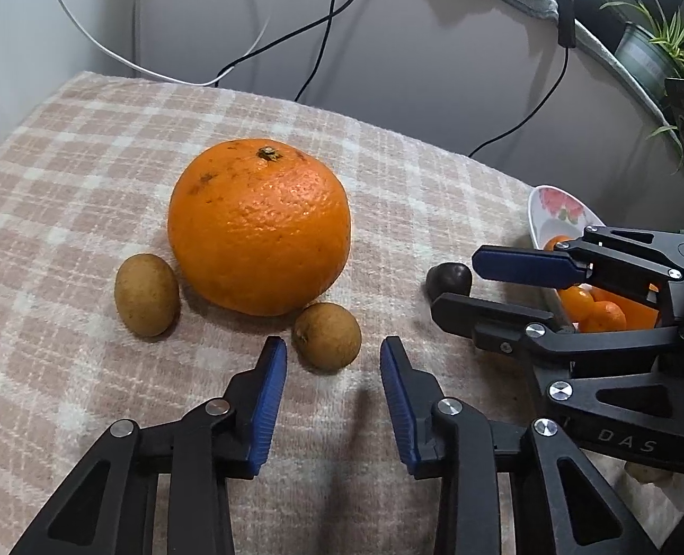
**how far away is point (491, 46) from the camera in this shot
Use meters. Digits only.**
0.287

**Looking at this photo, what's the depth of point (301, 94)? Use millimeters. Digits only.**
359

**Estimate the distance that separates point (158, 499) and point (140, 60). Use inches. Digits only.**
17.9

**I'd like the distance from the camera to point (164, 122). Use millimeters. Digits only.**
174

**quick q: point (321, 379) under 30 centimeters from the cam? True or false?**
true

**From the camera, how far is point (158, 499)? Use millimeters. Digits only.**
80

